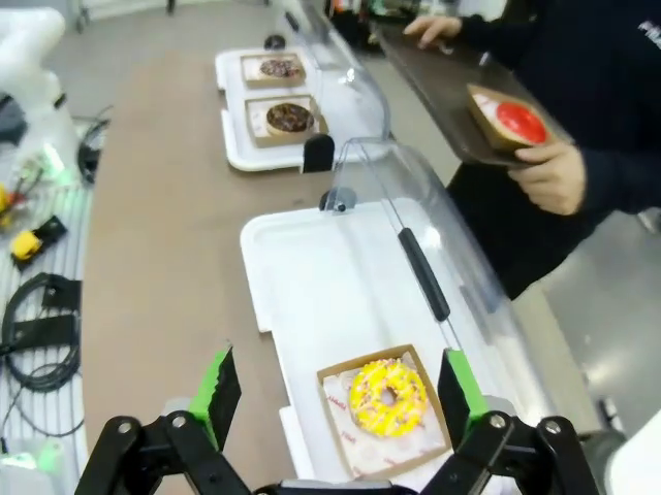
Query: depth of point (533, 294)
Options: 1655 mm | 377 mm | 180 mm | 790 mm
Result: 1655 mm
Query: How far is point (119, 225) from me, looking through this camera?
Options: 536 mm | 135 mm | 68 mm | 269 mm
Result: 536 mm
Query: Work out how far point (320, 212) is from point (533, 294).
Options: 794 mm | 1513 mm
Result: 1513 mm
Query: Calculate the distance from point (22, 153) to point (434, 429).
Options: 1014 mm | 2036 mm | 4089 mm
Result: 1014 mm
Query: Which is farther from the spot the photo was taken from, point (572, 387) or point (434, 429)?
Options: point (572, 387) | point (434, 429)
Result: point (572, 387)
